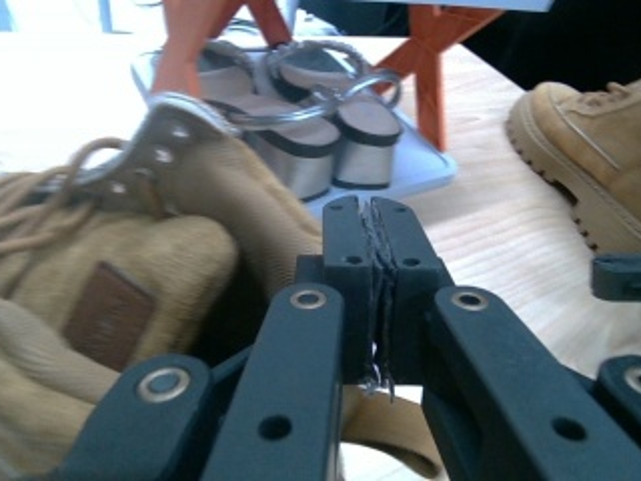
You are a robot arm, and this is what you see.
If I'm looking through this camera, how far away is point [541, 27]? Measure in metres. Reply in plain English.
The depth of point [541, 27] is 1.356 metres.
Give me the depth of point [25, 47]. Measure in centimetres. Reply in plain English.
Point [25, 47] sits 41.2 centimetres from the camera.
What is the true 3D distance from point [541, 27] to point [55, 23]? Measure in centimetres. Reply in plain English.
The distance of point [541, 27] from point [55, 23] is about 173.5 centimetres.
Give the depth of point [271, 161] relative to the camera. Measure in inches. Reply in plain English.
In this image, the depth of point [271, 161] is roughly 12.4 inches.
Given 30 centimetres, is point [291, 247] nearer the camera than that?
yes
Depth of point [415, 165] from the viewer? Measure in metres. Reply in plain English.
The distance from the camera to point [415, 165] is 0.405 metres.
